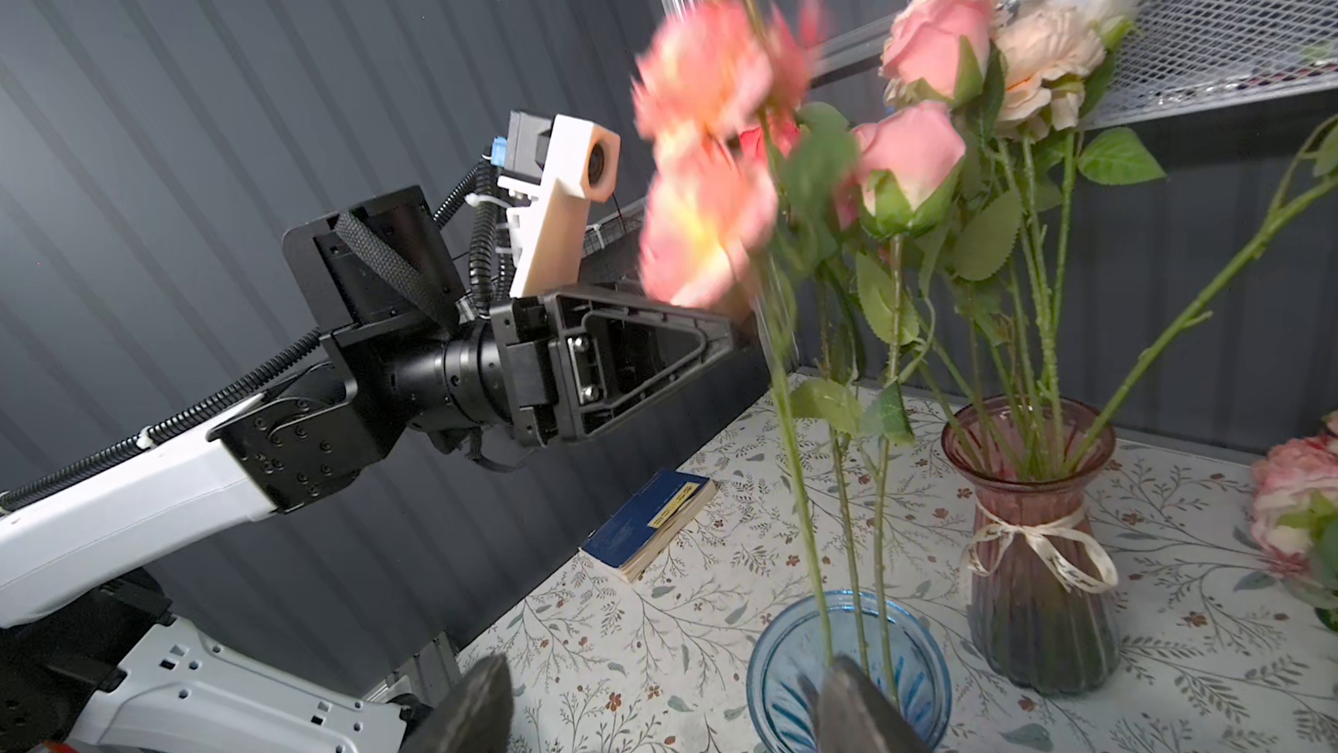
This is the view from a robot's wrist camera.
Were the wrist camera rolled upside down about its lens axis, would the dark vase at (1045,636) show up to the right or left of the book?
Left
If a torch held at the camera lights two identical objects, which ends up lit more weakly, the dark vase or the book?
The book
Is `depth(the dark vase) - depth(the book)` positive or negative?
Negative
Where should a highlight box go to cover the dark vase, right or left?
Right
